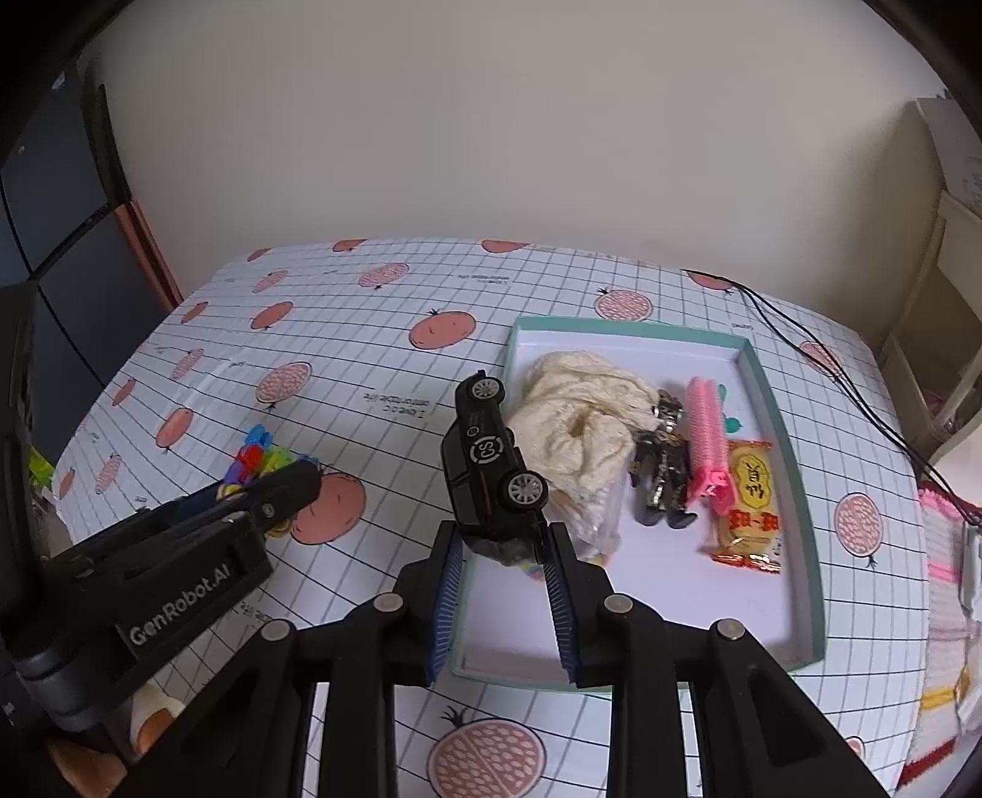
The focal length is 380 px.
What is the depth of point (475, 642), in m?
0.20
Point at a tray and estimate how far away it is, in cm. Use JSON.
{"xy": [502, 635], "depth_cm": 20.3}
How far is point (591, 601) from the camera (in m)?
0.08
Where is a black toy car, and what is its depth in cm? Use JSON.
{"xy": [496, 497], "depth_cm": 10.8}
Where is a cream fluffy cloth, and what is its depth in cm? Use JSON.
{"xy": [577, 417], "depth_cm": 22.7}
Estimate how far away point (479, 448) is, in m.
0.12
